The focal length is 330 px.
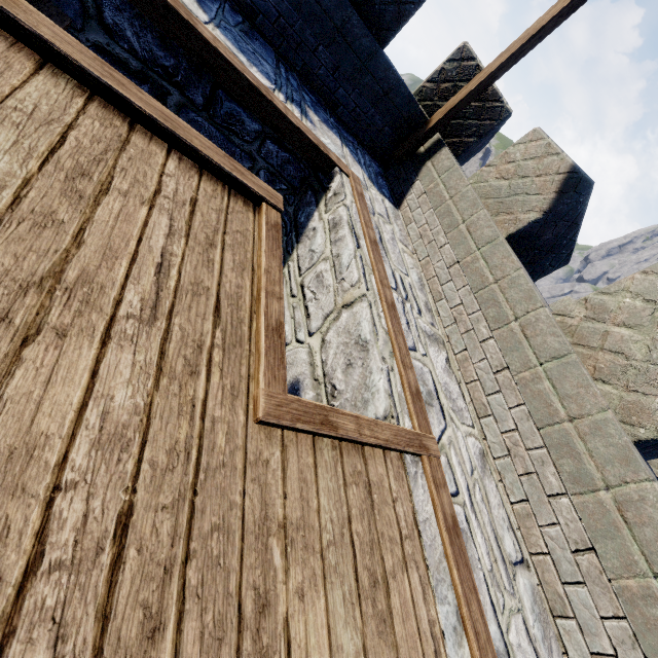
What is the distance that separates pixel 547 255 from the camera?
437 centimetres

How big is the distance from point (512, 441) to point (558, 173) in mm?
3144

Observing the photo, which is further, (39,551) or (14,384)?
(14,384)

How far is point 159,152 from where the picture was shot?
1.77 metres

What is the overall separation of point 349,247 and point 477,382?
6.28 feet

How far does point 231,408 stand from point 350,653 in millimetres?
994

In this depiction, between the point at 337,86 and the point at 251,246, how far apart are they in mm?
4247

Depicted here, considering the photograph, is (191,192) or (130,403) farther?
(191,192)

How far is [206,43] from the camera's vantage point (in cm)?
292

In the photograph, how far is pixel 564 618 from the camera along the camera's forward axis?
93.0 inches

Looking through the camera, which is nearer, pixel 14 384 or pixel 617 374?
pixel 14 384

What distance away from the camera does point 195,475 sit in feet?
3.69

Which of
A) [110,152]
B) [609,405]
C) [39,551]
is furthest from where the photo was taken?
[609,405]

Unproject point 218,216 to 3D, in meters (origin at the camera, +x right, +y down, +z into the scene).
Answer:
(-0.63, -0.64, 1.87)

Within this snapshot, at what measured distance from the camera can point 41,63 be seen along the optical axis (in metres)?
1.49

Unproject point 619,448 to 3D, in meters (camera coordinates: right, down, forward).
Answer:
(2.18, 0.90, 2.47)

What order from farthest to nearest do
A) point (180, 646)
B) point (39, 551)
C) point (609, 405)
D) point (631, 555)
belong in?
point (609, 405) → point (631, 555) → point (180, 646) → point (39, 551)

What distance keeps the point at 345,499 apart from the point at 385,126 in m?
5.66

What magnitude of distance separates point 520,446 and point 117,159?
3.54 metres

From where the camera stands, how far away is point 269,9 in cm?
409

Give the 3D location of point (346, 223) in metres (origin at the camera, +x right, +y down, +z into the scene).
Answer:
(0.19, -1.10, 3.43)

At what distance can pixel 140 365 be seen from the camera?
3.79 feet

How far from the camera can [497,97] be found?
5152 millimetres
